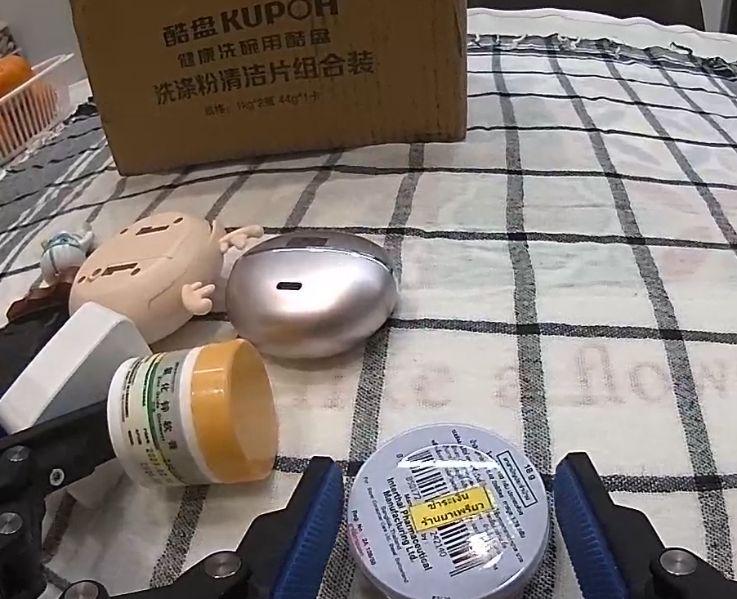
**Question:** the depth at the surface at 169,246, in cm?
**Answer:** 17.8 centimeters

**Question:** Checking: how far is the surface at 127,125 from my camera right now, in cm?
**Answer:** 28.4 centimeters

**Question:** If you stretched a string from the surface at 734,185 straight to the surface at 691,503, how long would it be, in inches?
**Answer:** 8.1 inches

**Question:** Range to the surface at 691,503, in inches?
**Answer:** 4.4 inches

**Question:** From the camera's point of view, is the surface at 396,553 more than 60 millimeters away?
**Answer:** Yes

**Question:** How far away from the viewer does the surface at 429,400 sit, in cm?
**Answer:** 15.5 centimeters

